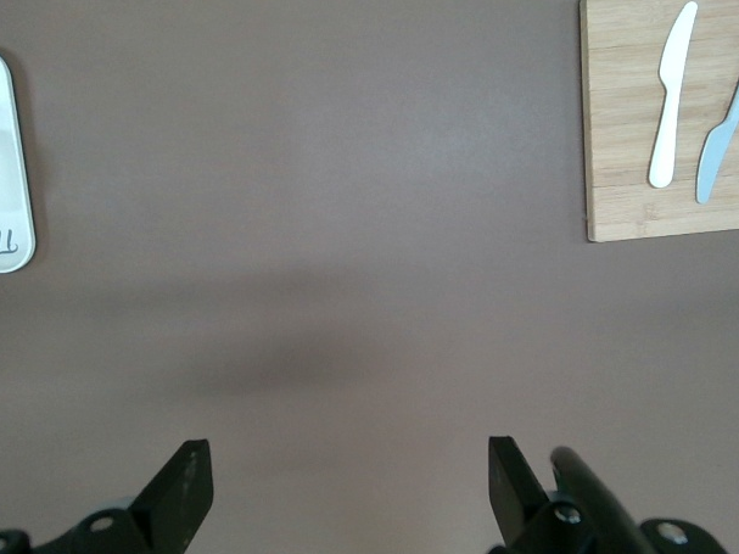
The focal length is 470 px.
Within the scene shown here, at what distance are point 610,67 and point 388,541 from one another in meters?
0.552

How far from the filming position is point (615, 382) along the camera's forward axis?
506mm

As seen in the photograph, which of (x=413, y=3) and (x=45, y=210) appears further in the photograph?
(x=45, y=210)

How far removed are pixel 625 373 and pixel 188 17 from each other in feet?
1.897

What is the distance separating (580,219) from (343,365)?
0.290 m

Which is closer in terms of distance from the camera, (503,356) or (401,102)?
(401,102)

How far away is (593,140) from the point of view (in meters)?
0.454

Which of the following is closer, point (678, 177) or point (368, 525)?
point (678, 177)

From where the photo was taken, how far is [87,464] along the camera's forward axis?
0.521m

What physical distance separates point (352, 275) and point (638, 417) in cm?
35.3

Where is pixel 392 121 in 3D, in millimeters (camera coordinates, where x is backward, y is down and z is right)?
(-466, -155, 23)

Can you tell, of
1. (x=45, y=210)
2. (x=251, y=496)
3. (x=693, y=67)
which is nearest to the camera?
(x=693, y=67)

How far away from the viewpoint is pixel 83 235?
0.484 m

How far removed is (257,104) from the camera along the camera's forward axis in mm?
464

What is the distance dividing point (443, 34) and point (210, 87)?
23.4 cm

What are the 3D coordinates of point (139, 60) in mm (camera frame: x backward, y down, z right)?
(-458, -211, -224)

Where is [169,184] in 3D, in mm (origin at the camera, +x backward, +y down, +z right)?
(-476, -93, -201)

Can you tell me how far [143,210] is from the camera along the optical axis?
0.480m

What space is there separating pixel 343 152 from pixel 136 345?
0.296 metres

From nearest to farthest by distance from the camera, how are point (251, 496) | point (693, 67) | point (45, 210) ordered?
point (693, 67) → point (45, 210) → point (251, 496)

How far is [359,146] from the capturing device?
18.51 inches

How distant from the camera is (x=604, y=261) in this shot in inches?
19.15

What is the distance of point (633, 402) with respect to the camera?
51.0cm
